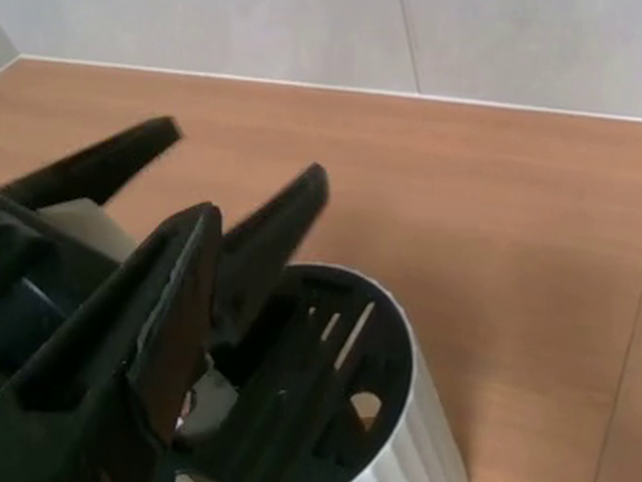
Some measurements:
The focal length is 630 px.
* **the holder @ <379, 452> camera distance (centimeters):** 29
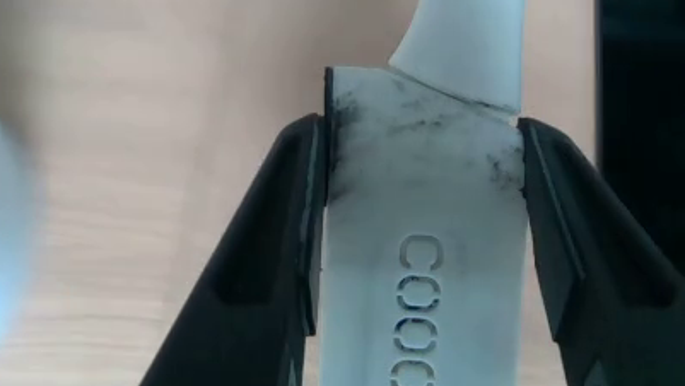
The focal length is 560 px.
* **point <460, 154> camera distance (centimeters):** 13
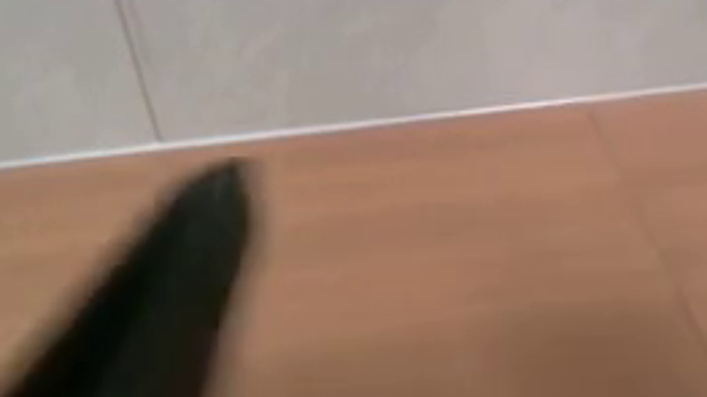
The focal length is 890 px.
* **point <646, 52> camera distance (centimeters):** 67
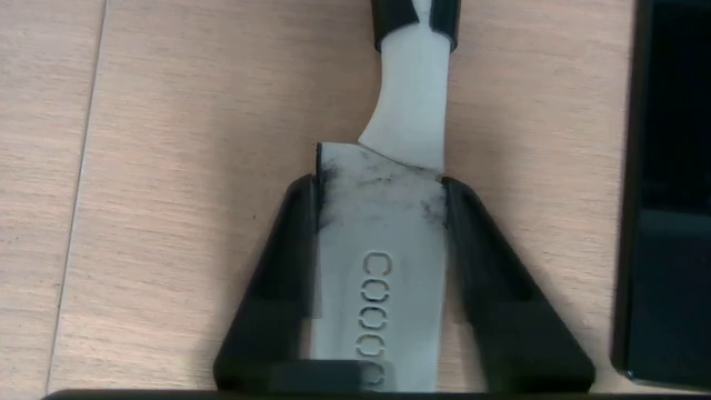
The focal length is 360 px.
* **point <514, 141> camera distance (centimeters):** 15
